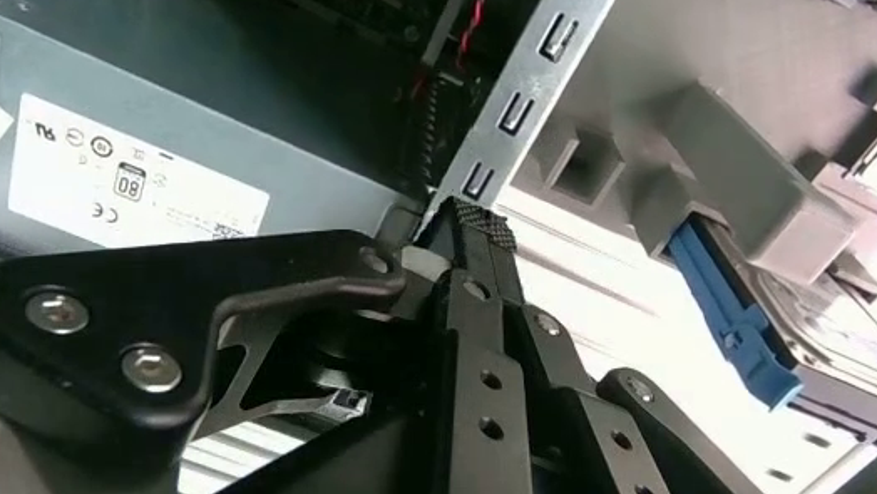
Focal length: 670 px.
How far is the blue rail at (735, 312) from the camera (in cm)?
27.3
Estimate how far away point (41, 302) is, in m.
0.073
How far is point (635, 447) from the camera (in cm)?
9.3
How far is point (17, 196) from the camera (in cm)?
21.3
